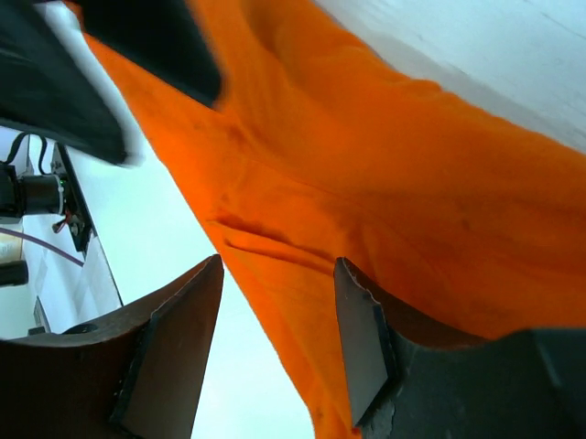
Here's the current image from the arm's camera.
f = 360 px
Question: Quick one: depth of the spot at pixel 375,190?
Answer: Its depth is about 6.1 inches.

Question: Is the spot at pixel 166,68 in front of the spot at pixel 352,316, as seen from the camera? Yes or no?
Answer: no

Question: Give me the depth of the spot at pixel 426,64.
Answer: It's about 6.1 inches away.

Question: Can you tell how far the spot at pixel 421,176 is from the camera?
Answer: Looks like 5.4 inches.

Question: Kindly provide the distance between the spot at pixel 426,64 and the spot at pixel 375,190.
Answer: My estimate is 2.3 inches.

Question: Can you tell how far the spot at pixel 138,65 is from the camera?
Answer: Looks like 6.0 inches.

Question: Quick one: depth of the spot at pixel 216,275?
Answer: Its depth is about 5.5 inches.

